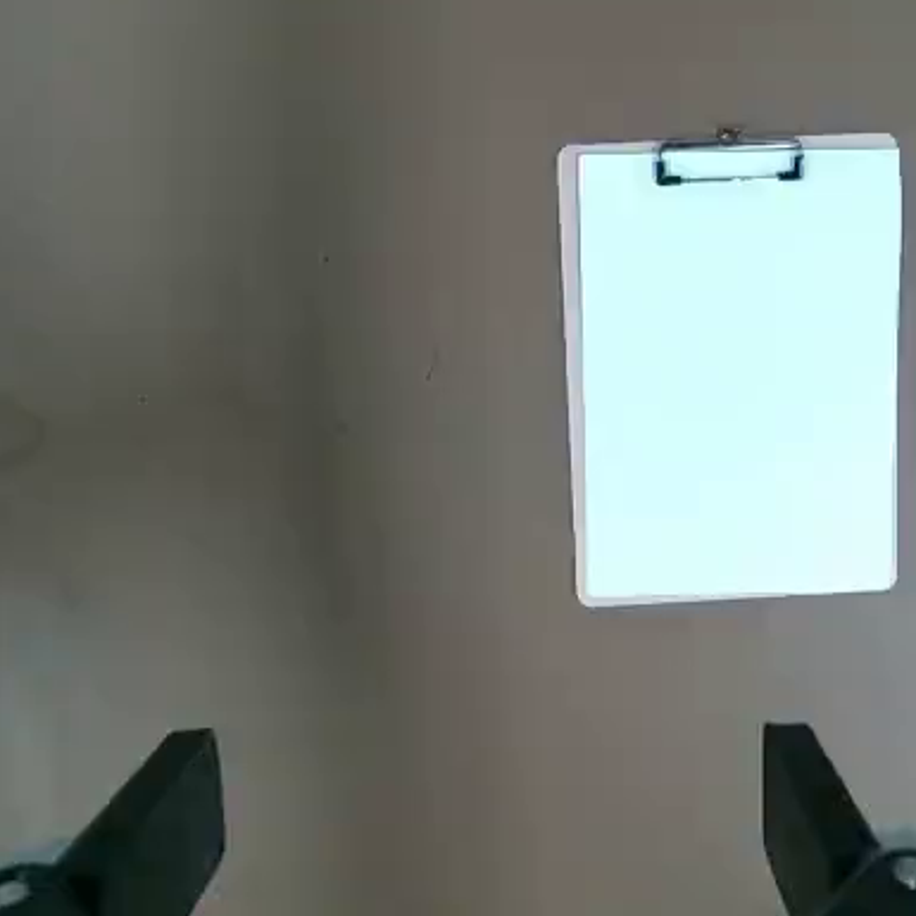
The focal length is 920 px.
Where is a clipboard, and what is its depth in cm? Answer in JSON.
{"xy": [733, 369], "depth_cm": 61.6}
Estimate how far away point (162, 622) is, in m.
0.628
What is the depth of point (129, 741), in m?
0.637
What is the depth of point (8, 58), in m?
0.581
